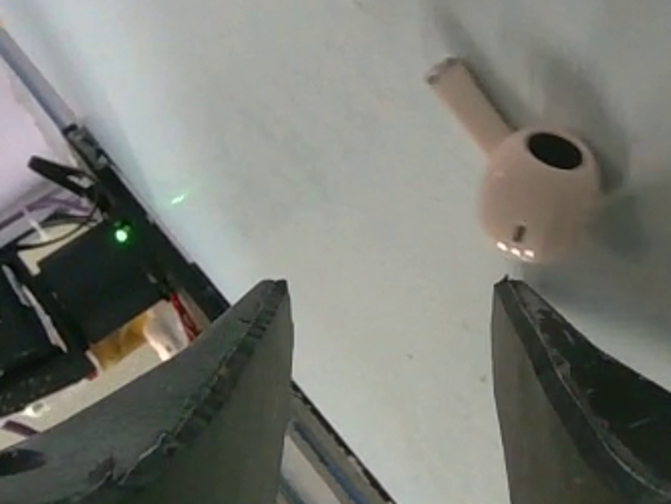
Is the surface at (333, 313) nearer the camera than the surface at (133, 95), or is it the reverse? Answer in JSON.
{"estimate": "surface at (333, 313)"}
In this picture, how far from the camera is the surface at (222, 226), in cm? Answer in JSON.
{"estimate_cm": 35.6}
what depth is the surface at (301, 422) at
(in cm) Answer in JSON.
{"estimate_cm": 48.9}
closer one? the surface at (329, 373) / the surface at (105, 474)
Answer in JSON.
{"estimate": "surface at (105, 474)"}
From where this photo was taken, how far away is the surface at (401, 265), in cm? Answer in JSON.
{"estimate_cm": 19.8}
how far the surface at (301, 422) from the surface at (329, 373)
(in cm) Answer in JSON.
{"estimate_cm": 14.5}
